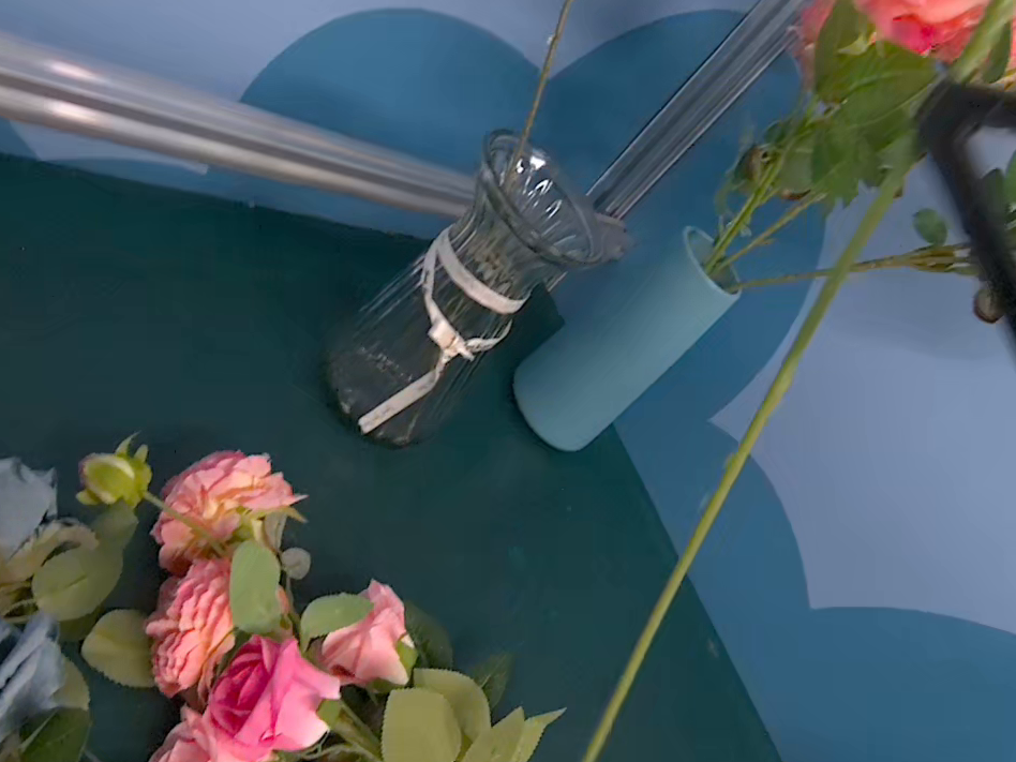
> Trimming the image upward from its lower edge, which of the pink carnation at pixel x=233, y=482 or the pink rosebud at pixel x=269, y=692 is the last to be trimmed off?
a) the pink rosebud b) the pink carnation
b
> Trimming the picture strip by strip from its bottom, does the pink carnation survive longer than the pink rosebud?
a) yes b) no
a
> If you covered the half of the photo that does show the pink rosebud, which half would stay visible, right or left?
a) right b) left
a
